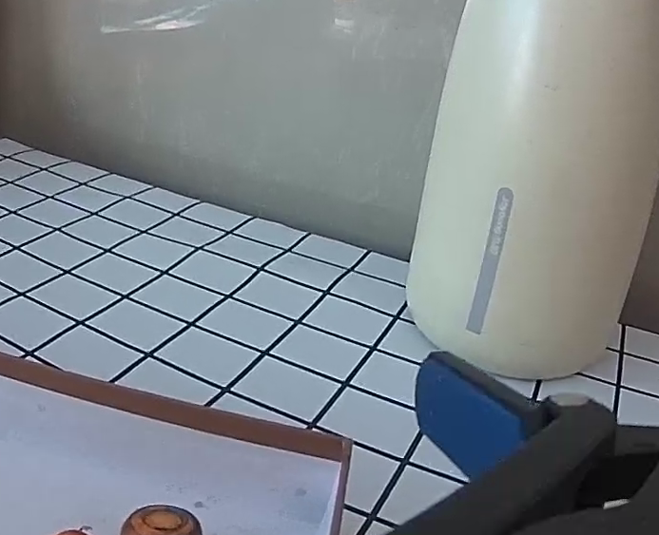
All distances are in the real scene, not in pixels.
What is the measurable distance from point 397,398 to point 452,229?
0.306ft

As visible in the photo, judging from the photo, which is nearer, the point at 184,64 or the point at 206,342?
the point at 206,342

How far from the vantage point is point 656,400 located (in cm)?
38.1

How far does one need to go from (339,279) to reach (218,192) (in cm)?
17.9

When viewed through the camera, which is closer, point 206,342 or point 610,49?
point 610,49

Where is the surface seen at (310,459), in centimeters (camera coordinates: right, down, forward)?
(-0.5, 7.1, 25.7)

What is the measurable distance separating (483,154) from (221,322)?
0.174m

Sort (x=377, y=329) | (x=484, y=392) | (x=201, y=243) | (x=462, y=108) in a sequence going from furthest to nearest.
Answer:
1. (x=201, y=243)
2. (x=377, y=329)
3. (x=462, y=108)
4. (x=484, y=392)

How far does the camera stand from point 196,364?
364 millimetres

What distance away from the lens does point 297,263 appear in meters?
0.486

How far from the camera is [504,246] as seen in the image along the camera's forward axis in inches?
14.09

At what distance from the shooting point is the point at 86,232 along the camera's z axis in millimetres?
481

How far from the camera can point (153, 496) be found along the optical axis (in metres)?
0.262

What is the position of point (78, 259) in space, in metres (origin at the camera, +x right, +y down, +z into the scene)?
(-0.163, -0.003, 0.445)

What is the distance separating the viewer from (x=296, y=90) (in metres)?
0.542

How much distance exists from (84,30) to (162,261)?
28.3 centimetres

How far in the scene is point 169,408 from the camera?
0.259 meters

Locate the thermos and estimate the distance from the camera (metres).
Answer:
(554, 134), 0.335 metres
